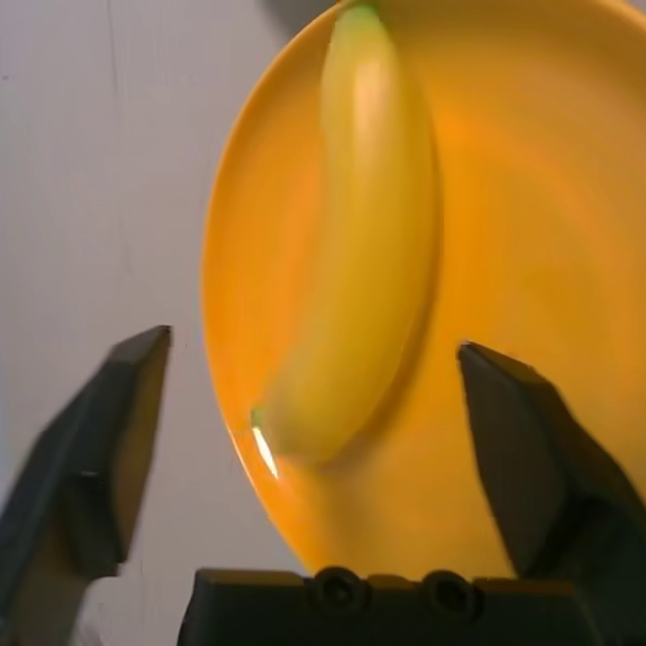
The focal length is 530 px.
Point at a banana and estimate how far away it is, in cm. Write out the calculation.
Location: (369, 310)
Edges: (321, 461), (402, 64)
Span in the image = √((402 - 321)² + (461 - 64)²) = 405 px
Real span ≈ 12.8 cm
Distance = focal length · real span / span in the image = 530 · 12.8 / 405 = 16.8 cm
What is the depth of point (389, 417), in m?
0.183
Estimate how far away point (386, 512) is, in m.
0.190
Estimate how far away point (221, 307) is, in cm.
23.4
